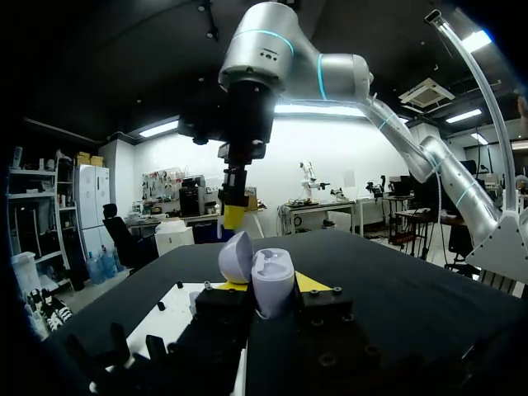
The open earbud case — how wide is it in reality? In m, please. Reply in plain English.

0.023m or so.

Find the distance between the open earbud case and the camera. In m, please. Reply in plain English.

Maybe 0.086m.

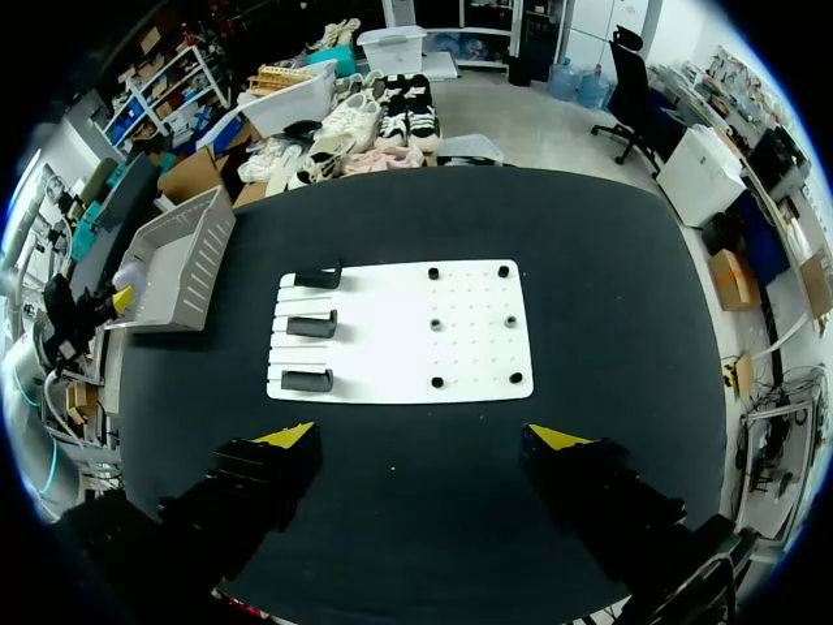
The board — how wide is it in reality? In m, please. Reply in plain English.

0.160m or so.

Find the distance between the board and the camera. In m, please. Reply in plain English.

Maybe 0.293m.

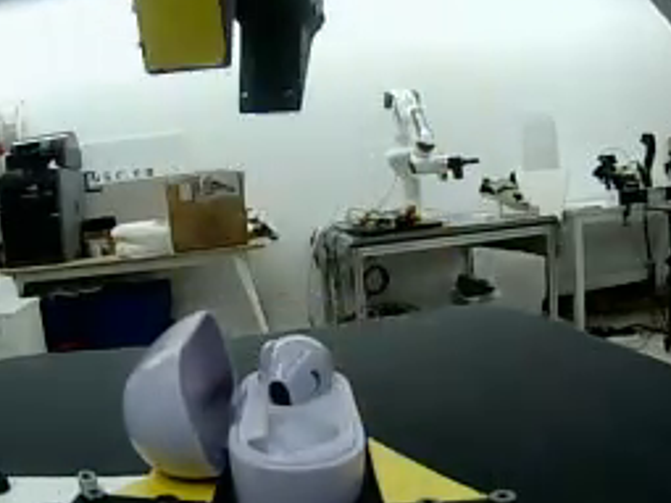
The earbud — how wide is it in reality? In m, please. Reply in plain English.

0.014m or so.

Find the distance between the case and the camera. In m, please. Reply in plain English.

Maybe 0.086m.

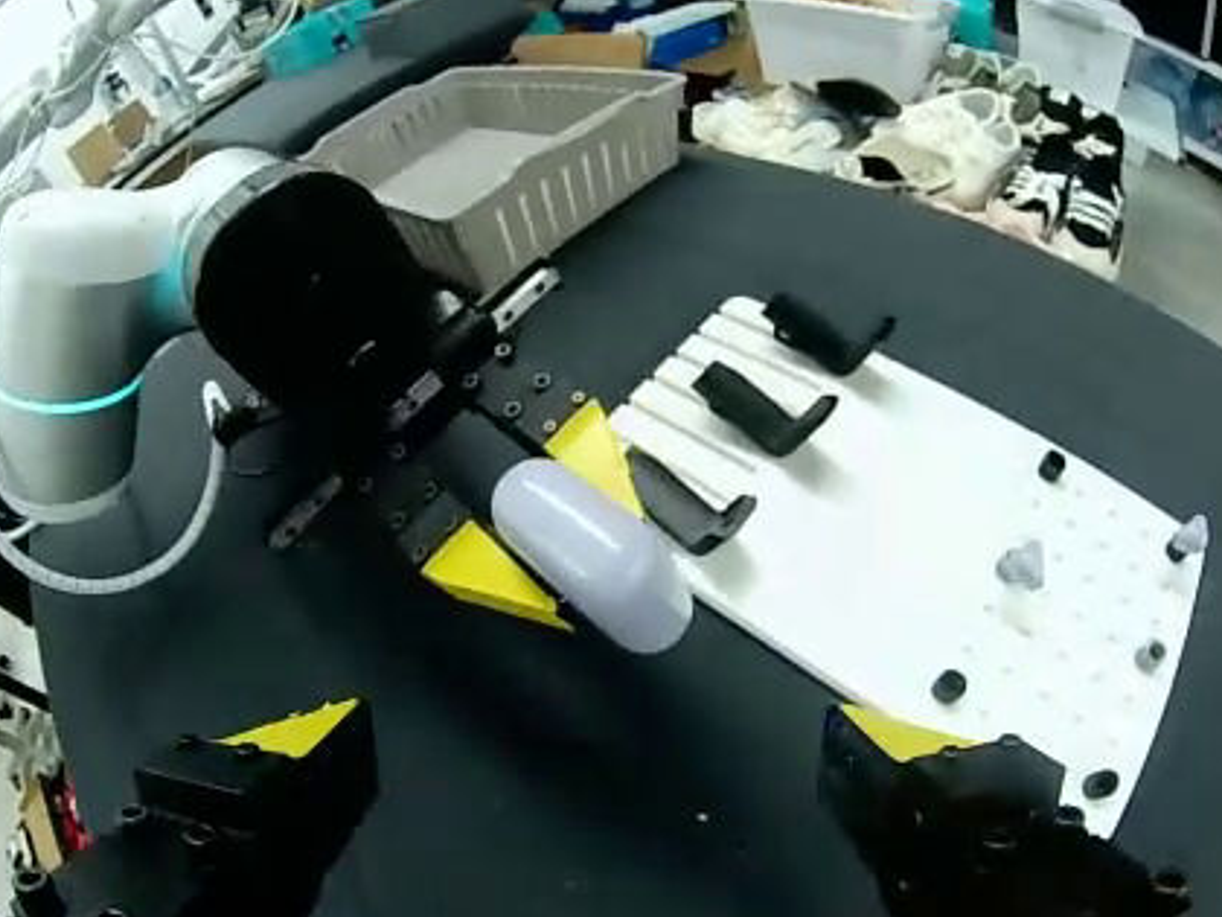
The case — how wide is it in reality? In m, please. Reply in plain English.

0.023m or so.

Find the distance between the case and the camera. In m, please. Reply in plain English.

Maybe 0.127m.

